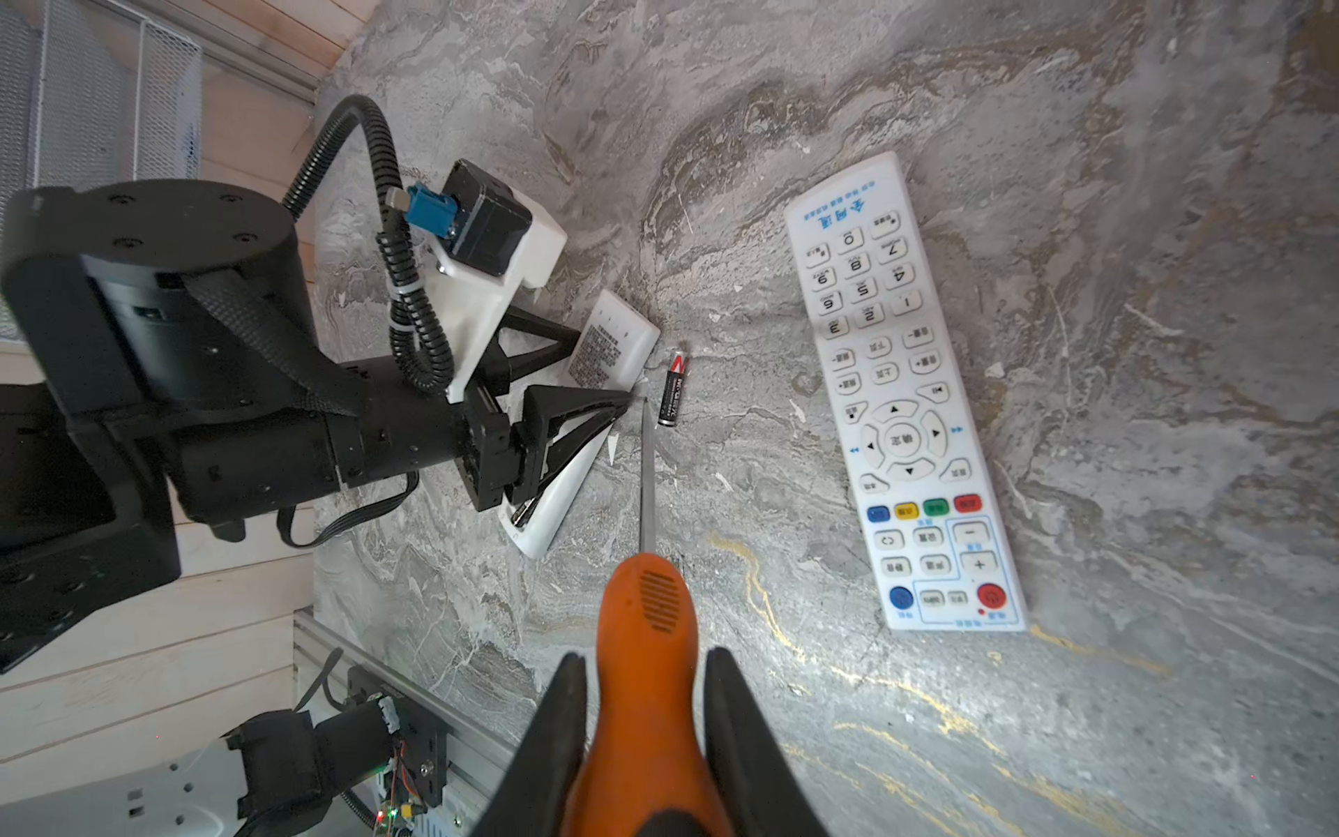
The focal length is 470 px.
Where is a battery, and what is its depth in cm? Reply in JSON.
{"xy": [671, 396], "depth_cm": 27.4}
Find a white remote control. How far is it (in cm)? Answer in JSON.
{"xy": [941, 556], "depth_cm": 18.1}
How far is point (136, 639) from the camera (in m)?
0.572
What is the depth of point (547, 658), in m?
0.347
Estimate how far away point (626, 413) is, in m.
0.303
